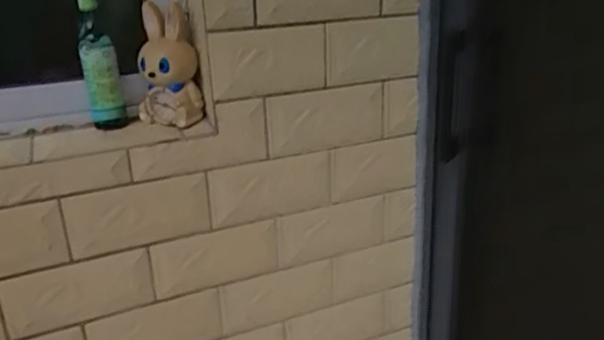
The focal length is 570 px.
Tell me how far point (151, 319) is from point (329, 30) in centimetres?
52.1

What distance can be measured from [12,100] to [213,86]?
289mm

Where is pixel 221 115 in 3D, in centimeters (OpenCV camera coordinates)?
(-11.7, -8.0, 83.7)

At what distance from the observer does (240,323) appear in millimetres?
986

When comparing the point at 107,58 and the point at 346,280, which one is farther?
the point at 346,280

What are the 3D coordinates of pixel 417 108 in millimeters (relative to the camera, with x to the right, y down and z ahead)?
(203, -108, 990)

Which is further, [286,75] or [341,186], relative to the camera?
[341,186]

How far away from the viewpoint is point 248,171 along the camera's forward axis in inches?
35.36

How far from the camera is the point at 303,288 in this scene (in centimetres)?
101.5

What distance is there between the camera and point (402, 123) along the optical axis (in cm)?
99.1

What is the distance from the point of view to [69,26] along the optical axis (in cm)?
81.8

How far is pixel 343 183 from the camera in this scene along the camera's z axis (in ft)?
3.253

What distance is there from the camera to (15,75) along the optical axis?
0.845 m

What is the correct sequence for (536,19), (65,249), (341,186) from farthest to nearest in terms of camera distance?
(341,186)
(65,249)
(536,19)

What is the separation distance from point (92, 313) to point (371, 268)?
480 millimetres

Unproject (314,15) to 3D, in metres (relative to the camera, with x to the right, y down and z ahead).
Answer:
(0.018, -0.232, 0.852)

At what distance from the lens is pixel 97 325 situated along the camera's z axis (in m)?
0.881

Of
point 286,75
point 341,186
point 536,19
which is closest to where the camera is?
point 536,19

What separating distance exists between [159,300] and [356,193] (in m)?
0.368

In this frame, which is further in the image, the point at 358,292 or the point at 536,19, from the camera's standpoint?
the point at 358,292

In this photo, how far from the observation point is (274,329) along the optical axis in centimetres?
101.5

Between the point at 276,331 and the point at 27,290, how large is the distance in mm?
415

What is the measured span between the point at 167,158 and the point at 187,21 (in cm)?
20.1
